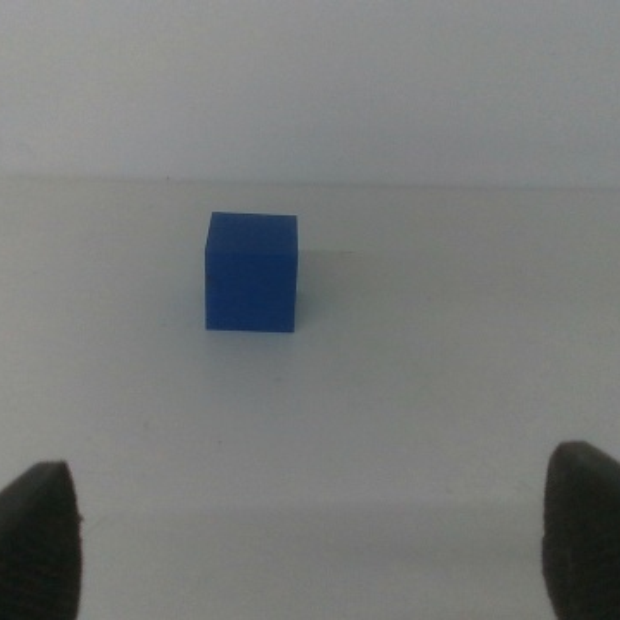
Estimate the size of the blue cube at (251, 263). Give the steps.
Physical size ~ 6.7 cm
Edge pixels: (249, 329), (253, 214)
Size in pixels = sqrt((253 - 249)**2 + (329 - 214)**2) = 115 px
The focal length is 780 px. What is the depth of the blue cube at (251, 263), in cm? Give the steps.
Distance = focal length * physical size / size in pixels = 780 * 6.7 / 115 = 45.4 cm
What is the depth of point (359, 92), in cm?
58.8
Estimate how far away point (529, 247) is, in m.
0.56
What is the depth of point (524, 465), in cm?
35.6
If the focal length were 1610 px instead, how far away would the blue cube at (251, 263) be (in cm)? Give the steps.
Distance = focal length * physical size / size in pixels = 1610 * 6.7 / 115 = 93.8 cm
